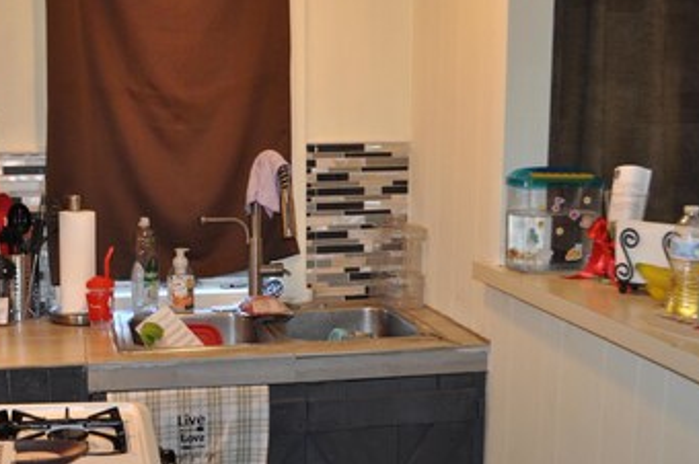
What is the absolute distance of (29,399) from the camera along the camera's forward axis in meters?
2.52

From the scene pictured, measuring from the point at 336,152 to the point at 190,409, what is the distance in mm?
1096

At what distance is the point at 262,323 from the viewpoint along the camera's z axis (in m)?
3.13

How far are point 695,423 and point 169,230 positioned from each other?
1.79m

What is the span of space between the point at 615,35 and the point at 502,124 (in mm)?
764

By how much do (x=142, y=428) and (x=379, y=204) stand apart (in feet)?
4.99

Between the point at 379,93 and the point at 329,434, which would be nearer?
the point at 329,434

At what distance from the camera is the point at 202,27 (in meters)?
3.19

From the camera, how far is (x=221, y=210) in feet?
10.7

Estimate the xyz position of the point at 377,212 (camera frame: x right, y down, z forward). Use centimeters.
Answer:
(9, -6, 343)

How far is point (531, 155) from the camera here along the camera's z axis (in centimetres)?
276

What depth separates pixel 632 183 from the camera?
250cm

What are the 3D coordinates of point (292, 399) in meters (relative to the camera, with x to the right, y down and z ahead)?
(-0.15, 0.43, 2.70)

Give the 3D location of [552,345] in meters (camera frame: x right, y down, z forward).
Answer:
(0.47, 0.27, 2.48)

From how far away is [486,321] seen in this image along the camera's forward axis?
287 centimetres

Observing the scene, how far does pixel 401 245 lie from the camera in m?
3.38

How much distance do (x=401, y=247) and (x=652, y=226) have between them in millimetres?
1132

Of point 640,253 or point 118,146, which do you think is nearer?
point 640,253

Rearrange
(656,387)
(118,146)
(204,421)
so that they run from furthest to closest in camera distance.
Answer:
(118,146) > (204,421) > (656,387)

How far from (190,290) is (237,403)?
2.01 feet

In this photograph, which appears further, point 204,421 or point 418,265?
point 418,265

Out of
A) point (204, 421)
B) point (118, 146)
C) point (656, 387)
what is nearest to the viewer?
point (656, 387)

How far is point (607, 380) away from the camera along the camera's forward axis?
222 cm
